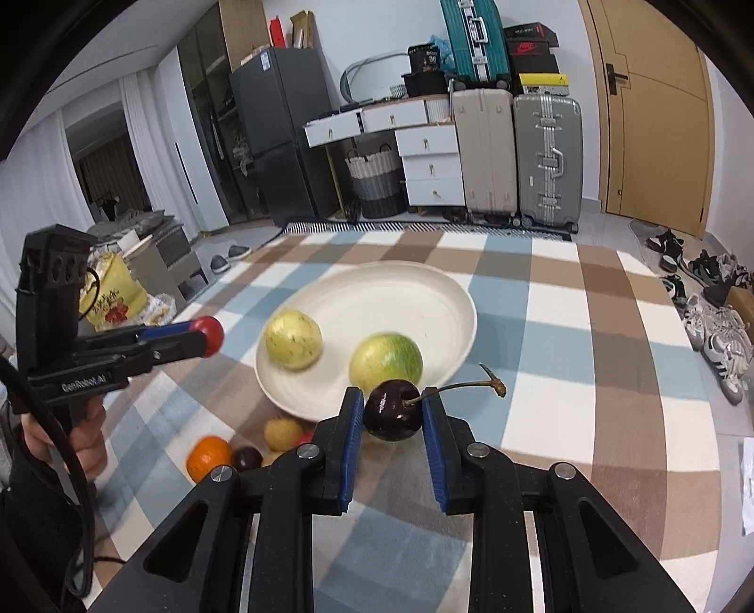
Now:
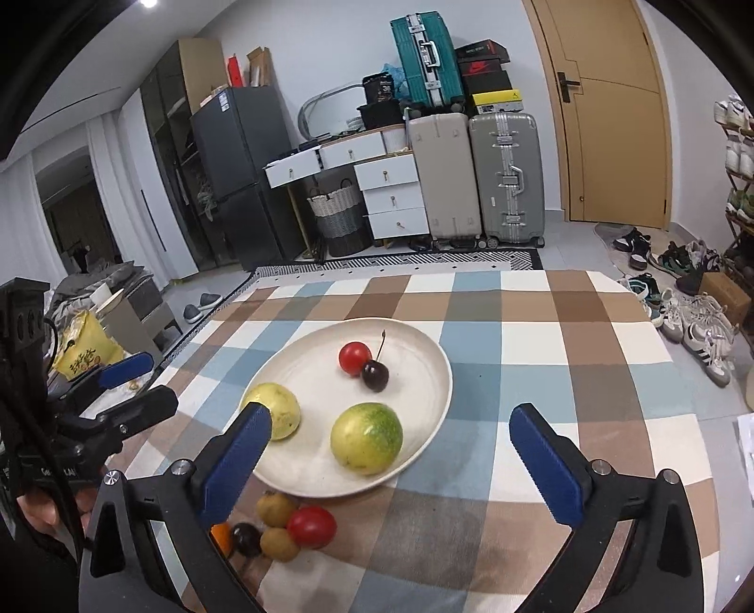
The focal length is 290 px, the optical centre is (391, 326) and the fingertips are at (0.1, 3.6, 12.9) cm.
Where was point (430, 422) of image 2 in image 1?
[452, 359]
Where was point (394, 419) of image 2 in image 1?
[415, 350]
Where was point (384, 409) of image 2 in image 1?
[407, 338]
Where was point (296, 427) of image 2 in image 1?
[316, 357]
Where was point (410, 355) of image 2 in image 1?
[437, 300]
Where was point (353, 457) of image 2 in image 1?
[370, 380]
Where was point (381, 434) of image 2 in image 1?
[401, 361]
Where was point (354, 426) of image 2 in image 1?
[375, 351]
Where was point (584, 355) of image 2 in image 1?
[607, 324]
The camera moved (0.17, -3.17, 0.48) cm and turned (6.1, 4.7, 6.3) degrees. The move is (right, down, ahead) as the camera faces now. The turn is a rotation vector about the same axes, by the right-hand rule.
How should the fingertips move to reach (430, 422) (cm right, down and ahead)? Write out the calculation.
In image 1: (452, 359)
Lens distortion: too large to triangulate
Estimated depth: about 24.8 cm
Right of the camera: about 3.6 cm
Down from the camera: about 8.6 cm
Offset = (right, down, depth) - fingertips = (3.6, 8.6, 24.8) - (0.1, 3.6, 12.9) = (3.5, 5.0, 11.9) cm
Between the fingers? no
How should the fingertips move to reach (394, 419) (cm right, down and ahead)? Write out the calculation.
In image 1: (415, 350)
Lens distortion: too large to triangulate
Estimated depth: about 21.8 cm
Right of the camera: about 0.3 cm
Down from the camera: about 7.3 cm
Offset = (right, down, depth) - fingertips = (0.3, 7.3, 21.8) - (0.1, 3.6, 12.9) = (0.2, 3.7, 8.9) cm
Between the fingers? no
